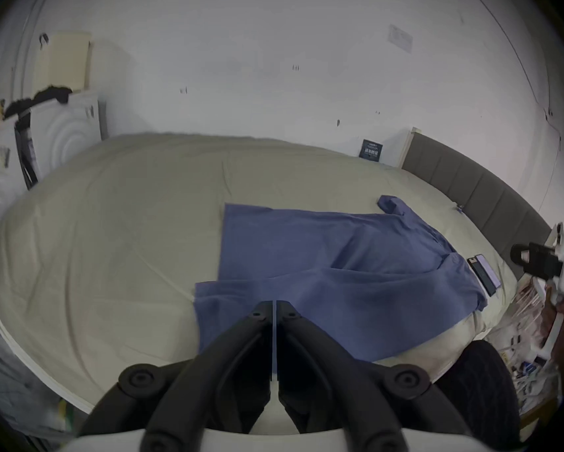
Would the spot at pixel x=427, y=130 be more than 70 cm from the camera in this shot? Yes
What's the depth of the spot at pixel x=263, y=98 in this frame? 93 cm
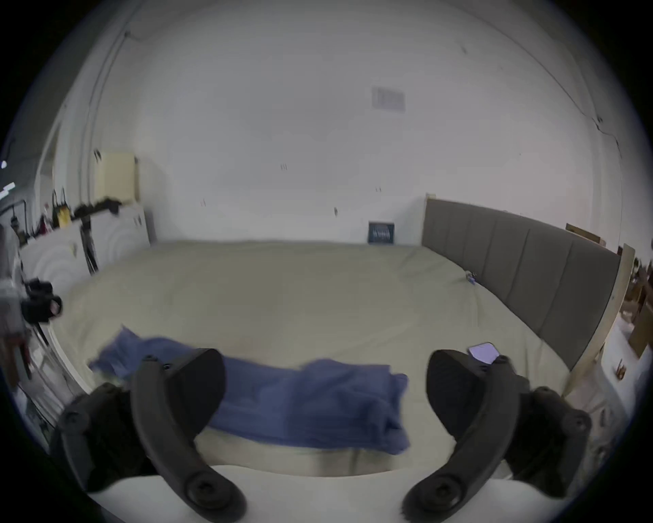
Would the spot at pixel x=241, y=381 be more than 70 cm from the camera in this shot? No
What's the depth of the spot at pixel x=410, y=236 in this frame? 126 cm
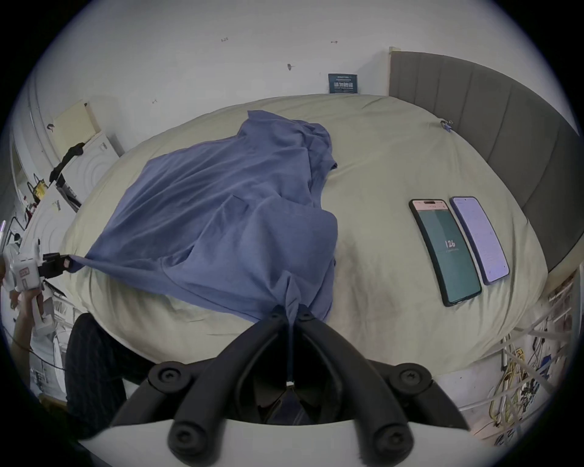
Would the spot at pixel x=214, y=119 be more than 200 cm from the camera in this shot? No
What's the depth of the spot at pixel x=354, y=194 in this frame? 25 cm
